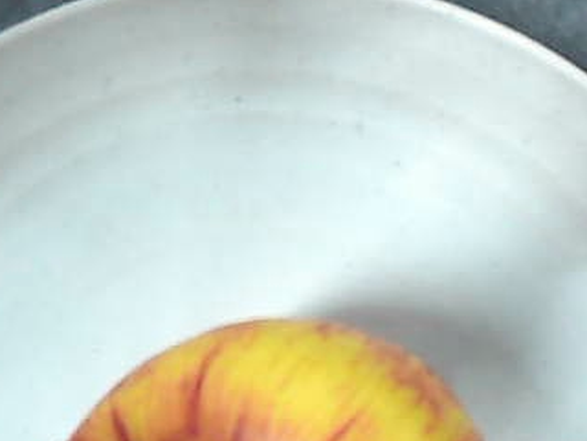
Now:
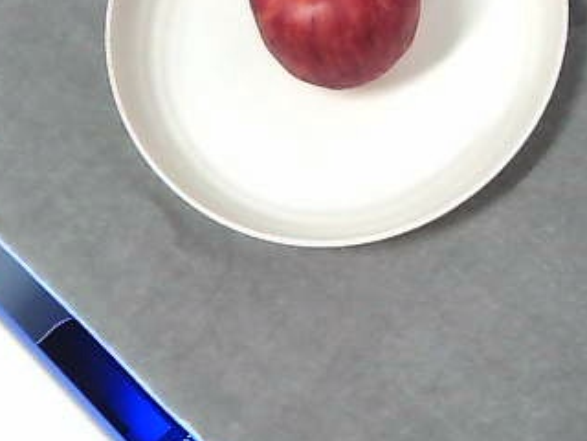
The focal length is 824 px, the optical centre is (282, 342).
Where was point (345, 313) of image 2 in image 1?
out of view
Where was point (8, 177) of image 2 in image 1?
out of view
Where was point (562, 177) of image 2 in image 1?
out of view
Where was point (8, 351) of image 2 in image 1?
out of view
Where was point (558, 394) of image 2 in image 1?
out of view
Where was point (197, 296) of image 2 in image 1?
out of view
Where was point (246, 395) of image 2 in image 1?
out of view
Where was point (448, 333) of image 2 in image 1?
out of view
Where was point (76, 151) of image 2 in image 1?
out of view
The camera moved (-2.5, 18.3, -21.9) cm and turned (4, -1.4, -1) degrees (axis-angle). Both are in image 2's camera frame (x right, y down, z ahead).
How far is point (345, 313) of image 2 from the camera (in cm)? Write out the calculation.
In image 1: out of view, so can't triangulate
Depth ≈ 37.1 cm
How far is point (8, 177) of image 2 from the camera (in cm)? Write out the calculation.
In image 1: out of view, so can't triangulate
Depth ≈ 39.4 cm
